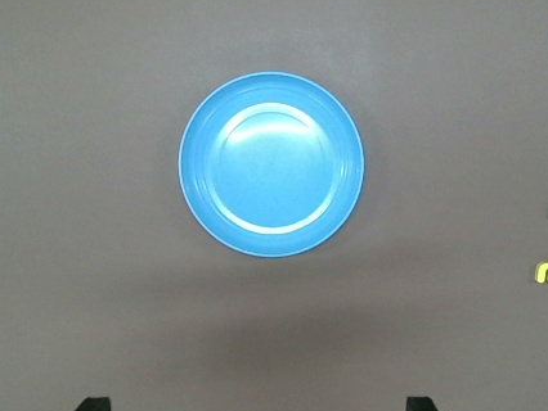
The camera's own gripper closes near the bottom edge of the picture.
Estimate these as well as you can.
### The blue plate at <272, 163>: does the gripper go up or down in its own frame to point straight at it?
Up

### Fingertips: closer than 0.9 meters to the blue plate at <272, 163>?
Yes

